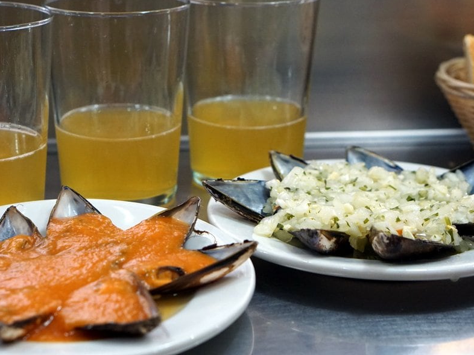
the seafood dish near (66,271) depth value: 56 cm
